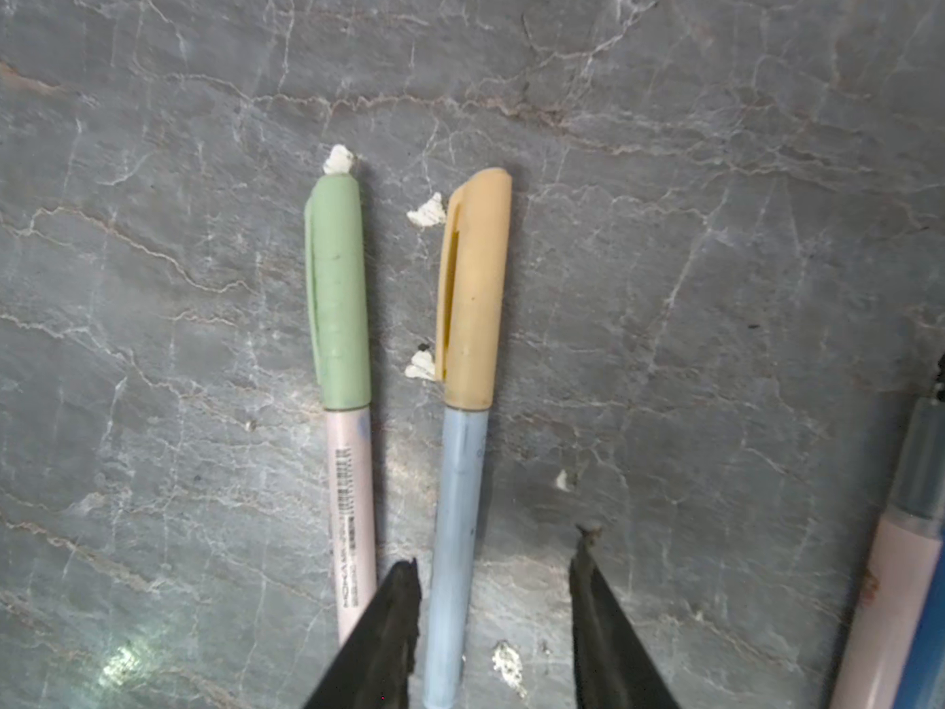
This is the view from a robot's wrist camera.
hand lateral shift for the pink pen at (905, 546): right by 10.3 cm
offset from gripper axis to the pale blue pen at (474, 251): left by 0.2 cm, up by 5.0 cm
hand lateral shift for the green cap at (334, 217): left by 3.9 cm
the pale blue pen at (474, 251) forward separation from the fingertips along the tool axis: 5.1 cm
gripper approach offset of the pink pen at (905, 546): 1.5 cm
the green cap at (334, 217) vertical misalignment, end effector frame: up by 5.7 cm
